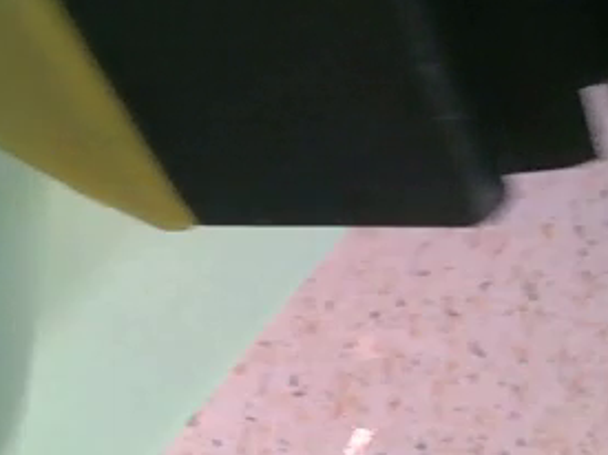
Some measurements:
The range from the camera to the surface at <233, 297> is 0.149 meters.
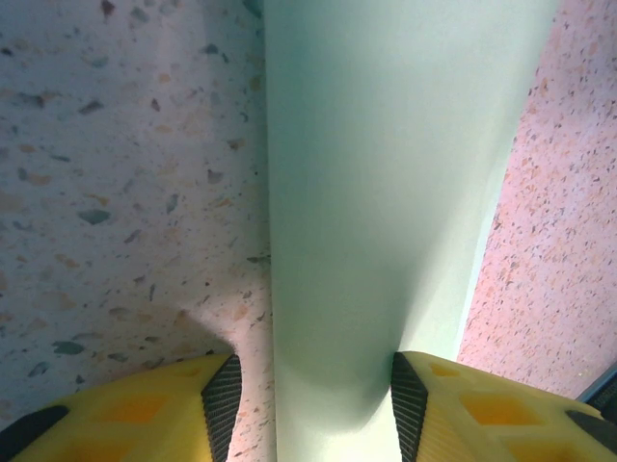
The range from the camera to the surface at <395, 168> is 0.088 meters.
